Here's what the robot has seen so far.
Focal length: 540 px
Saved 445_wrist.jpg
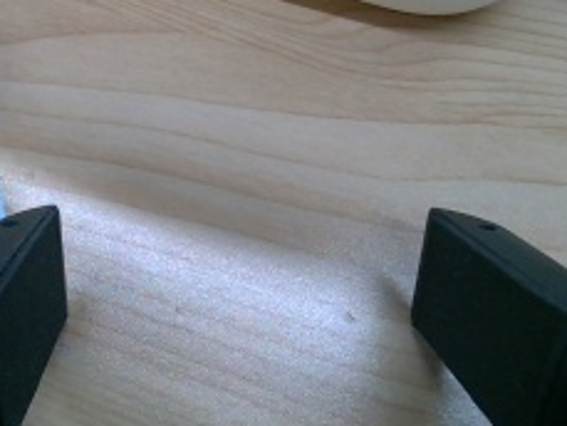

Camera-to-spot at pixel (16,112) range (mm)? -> 119
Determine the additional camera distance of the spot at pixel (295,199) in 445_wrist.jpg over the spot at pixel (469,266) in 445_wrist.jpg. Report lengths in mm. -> 36
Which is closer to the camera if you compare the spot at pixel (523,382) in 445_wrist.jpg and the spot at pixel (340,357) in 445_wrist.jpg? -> spot at pixel (523,382) in 445_wrist.jpg
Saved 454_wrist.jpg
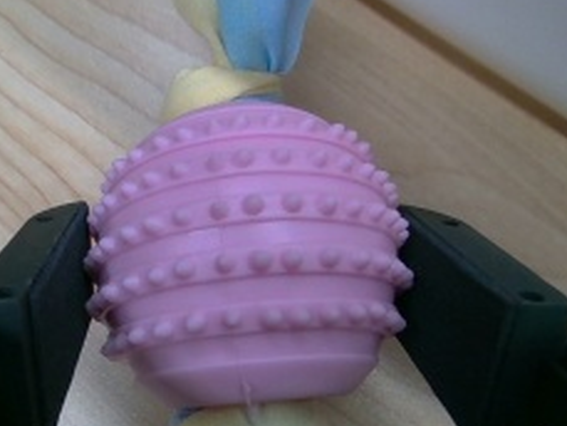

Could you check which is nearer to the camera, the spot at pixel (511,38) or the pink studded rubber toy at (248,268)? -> pink studded rubber toy at (248,268)
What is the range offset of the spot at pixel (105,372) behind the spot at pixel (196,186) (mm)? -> 44
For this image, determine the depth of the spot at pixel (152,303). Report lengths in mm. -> 75
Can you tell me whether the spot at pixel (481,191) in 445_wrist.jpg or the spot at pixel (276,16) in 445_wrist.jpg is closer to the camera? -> spot at pixel (481,191) in 445_wrist.jpg
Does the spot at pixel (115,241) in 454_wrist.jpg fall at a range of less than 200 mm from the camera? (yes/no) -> Yes.
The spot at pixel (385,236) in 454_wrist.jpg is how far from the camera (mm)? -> 89
